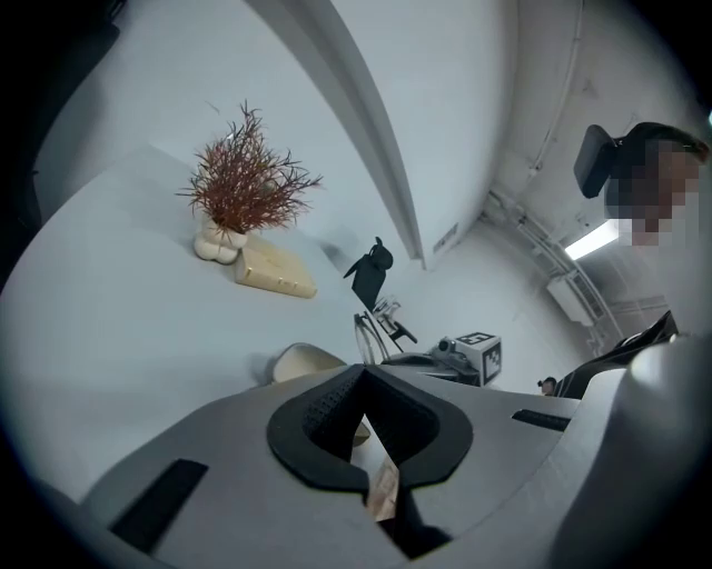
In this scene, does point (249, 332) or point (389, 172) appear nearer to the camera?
point (249, 332)

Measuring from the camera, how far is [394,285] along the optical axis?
9.143 feet

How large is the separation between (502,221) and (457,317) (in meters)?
1.856

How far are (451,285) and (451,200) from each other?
65.45 inches

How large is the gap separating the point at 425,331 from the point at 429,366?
2877 mm

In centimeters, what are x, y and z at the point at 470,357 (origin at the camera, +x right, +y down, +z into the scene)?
(16.1, 10.8, 21.3)

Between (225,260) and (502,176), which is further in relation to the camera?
(502,176)

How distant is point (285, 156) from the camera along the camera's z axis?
0.605 m

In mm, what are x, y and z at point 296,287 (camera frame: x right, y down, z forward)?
(-161, 8, 405)

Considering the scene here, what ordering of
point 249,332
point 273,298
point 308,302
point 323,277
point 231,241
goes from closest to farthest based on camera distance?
point 249,332 → point 231,241 → point 273,298 → point 308,302 → point 323,277

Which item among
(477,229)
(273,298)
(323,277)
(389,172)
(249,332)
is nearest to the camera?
(249,332)

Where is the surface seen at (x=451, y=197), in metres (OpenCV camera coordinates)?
(0.909, -0.880, 1.476)

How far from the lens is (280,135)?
1.712 feet

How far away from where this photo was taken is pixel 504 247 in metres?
2.483

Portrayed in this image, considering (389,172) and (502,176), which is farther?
(502,176)

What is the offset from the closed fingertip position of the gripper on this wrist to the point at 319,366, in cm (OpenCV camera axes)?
(-7.5, 8.1, 14.6)

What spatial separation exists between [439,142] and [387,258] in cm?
88.5

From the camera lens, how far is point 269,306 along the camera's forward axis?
1.069 ft

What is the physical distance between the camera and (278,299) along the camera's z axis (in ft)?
1.204

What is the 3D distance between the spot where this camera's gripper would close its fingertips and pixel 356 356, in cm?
36.0

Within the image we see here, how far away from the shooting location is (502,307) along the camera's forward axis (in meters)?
2.378

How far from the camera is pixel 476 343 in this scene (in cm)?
22.0

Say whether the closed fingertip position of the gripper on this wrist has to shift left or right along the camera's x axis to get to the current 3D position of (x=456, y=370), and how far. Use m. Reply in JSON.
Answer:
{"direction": "right", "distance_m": 0.129}

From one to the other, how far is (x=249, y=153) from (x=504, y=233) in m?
3.720

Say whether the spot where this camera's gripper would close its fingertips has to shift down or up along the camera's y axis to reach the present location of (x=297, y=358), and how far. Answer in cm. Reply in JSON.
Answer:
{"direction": "down", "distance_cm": 5.9}

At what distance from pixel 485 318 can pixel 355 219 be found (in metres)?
2.727

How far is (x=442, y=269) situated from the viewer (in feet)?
9.425
